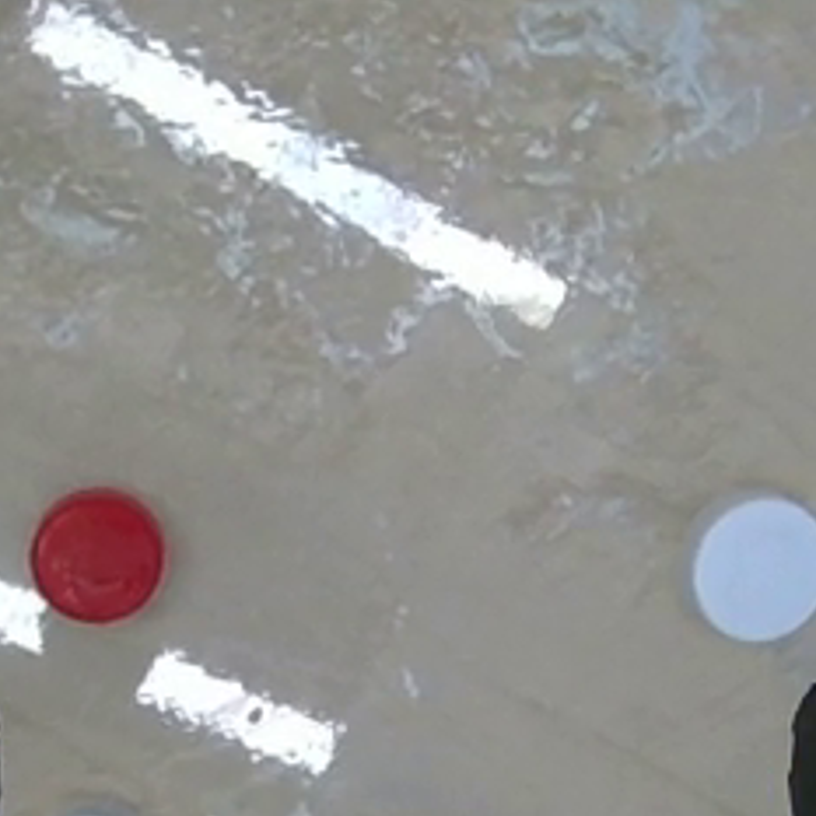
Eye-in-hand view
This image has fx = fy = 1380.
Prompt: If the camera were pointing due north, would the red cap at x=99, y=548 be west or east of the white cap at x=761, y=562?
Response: west

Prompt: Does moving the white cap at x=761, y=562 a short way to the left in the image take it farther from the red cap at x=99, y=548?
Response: no

